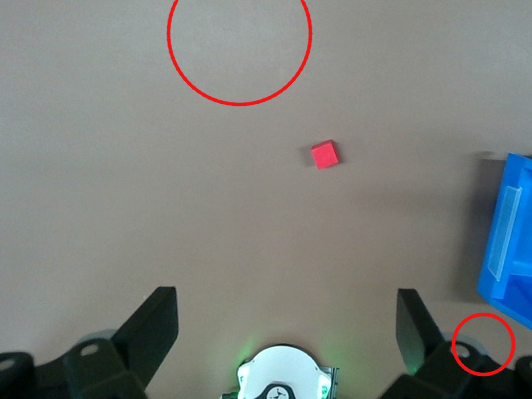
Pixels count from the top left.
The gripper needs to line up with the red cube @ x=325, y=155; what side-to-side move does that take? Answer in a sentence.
The left/right gap between the gripper fingers and the red cube @ x=325, y=155 measures 33 millimeters right.
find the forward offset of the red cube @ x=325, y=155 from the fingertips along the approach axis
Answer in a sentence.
Along the tool axis, the red cube @ x=325, y=155 sits beyond the tool tip by 440 millimeters.
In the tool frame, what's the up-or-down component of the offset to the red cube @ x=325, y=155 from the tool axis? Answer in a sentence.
Relative to where the jaws point in the wrist view, the red cube @ x=325, y=155 is 50 millimeters up.
